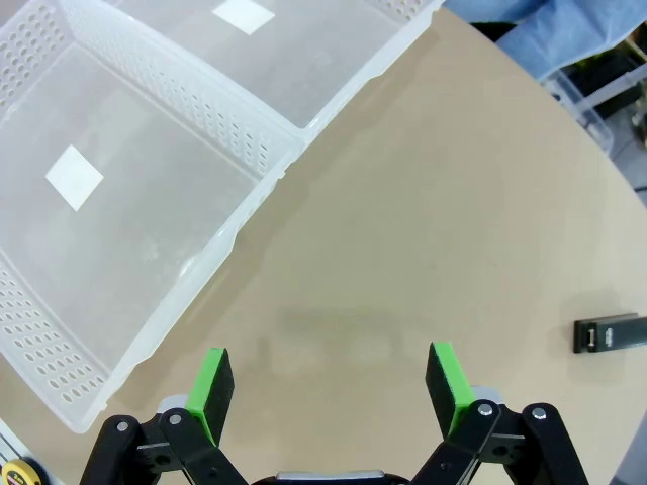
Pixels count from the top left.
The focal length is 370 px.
camera-to-black stapler at (x=609, y=334) distance (inches): 10.2
lens-to-spot at pixel (x=375, y=385) distance (inches): 10.2
estimated depth of the spot at pixel (x=33, y=56) (inches): 8.9
the spot at pixel (x=410, y=469) camera depth (inches): 10.0
the spot at pixel (x=47, y=230) depth (from camera) (inches): 9.3
